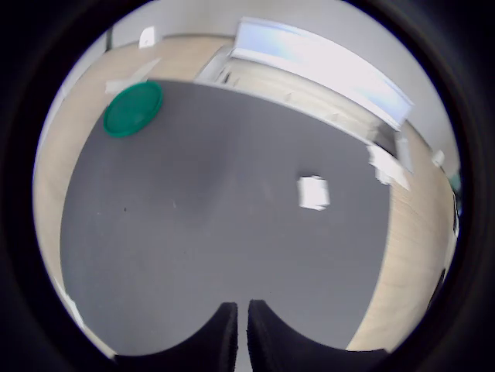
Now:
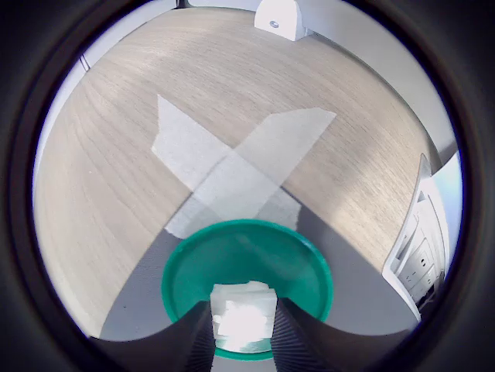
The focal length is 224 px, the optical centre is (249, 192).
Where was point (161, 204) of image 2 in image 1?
[107, 99]
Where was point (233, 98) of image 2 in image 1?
[130, 68]
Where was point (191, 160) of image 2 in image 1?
[117, 86]
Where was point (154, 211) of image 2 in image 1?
[105, 102]
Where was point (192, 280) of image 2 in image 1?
[114, 109]
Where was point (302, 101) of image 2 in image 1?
[151, 58]
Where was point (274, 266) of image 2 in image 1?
[139, 91]
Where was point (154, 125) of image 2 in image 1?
[105, 86]
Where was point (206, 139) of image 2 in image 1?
[121, 80]
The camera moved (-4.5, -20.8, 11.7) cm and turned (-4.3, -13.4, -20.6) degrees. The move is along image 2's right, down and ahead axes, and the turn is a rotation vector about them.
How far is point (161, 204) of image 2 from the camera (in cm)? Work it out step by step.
Match in image 1: (107, 99)
Lens distortion: too large to triangulate
Depth ≈ 10.7 cm
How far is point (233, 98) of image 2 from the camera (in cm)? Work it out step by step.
Match in image 1: (130, 68)
Lens distortion: too large to triangulate
Depth ≈ 11.9 cm
